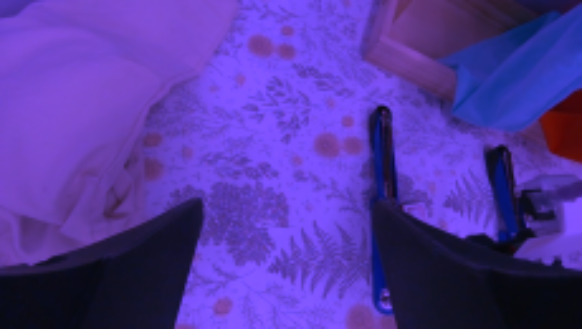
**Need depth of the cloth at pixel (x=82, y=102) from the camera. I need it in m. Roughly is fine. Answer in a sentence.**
The cloth at pixel (x=82, y=102) is at a depth of 0.27 meters.

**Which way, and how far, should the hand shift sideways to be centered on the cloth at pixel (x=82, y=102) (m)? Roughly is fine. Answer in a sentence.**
The left-right offset of the cloth at pixel (x=82, y=102) with respect to the end effector is 0.19 meters to the left.

